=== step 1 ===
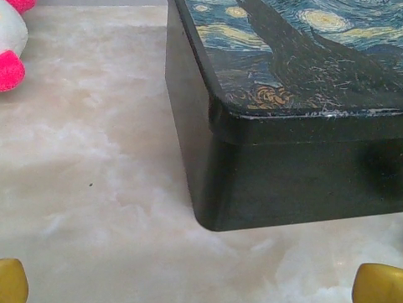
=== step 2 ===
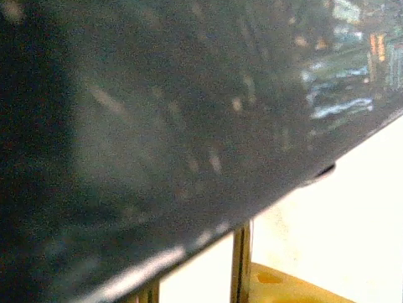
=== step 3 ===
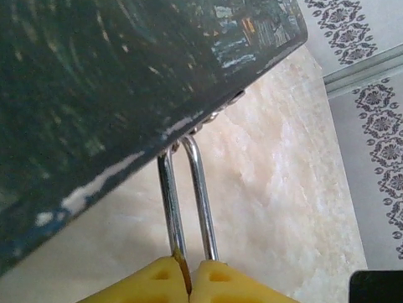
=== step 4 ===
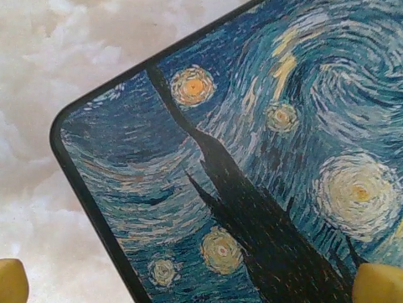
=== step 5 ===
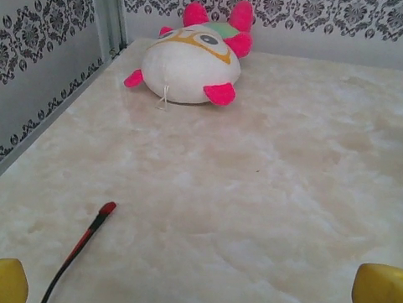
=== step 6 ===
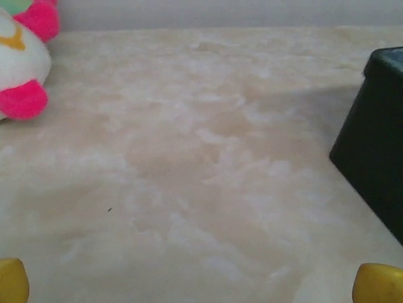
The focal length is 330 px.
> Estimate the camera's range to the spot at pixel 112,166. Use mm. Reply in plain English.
The depth of the spot at pixel 112,166 is 236 millimetres.
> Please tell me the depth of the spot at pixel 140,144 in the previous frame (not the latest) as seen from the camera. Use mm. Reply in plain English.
Measured from the camera, the spot at pixel 140,144 in the previous frame (not the latest) is 369 millimetres away.
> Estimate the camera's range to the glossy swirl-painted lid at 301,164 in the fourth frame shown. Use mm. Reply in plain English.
The z-distance from the camera to the glossy swirl-painted lid at 301,164 in the fourth frame shown is 124 millimetres.
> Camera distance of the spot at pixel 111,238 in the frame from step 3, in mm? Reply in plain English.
Relative to the camera, the spot at pixel 111,238 in the frame from step 3 sits at a depth of 139 millimetres.
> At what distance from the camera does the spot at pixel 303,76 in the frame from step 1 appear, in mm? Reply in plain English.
From where the picture was taken, the spot at pixel 303,76 in the frame from step 1 is about 156 millimetres away.
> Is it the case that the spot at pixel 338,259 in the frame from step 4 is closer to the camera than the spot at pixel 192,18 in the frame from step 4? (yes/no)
Yes.
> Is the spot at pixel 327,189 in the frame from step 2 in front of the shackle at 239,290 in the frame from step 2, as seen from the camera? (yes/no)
No.
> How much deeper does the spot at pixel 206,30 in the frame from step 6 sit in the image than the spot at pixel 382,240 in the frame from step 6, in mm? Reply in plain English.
From the viewpoint, the spot at pixel 206,30 in the frame from step 6 is farther than the spot at pixel 382,240 in the frame from step 6 by approximately 218 millimetres.
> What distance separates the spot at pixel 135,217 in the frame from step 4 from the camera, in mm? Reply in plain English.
The picture puts the spot at pixel 135,217 in the frame from step 4 at a depth of 119 millimetres.
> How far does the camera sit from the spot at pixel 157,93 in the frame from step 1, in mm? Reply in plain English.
The z-distance from the camera to the spot at pixel 157,93 in the frame from step 1 is 278 millimetres.
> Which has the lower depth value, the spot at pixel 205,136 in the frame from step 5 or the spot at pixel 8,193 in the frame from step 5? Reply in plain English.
Out of the spot at pixel 205,136 in the frame from step 5 and the spot at pixel 8,193 in the frame from step 5, closest to the camera is the spot at pixel 8,193 in the frame from step 5.
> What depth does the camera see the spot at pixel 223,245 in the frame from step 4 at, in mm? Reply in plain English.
The distance between the lens and the spot at pixel 223,245 in the frame from step 4 is 116 millimetres.
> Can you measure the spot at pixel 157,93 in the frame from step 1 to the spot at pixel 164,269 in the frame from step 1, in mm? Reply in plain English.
As the crow flies, the spot at pixel 157,93 in the frame from step 1 to the spot at pixel 164,269 in the frame from step 1 is 156 millimetres.
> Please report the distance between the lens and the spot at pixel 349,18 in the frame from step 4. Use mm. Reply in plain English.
Relative to the camera, the spot at pixel 349,18 in the frame from step 4 sits at a depth of 140 millimetres.
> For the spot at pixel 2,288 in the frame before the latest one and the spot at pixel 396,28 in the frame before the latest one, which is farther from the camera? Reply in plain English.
Comparing how far the spot at pixel 2,288 in the frame before the latest one and the spot at pixel 396,28 in the frame before the latest one are from the camera, the farther is the spot at pixel 396,28 in the frame before the latest one.
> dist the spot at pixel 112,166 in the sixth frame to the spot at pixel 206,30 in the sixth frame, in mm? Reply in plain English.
The direct distance between the spot at pixel 112,166 in the sixth frame and the spot at pixel 206,30 in the sixth frame works out to 260 millimetres.
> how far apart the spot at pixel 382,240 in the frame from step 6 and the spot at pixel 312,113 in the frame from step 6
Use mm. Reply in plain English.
Measured point to point, the spot at pixel 382,240 in the frame from step 6 and the spot at pixel 312,113 in the frame from step 6 are 132 millimetres apart.
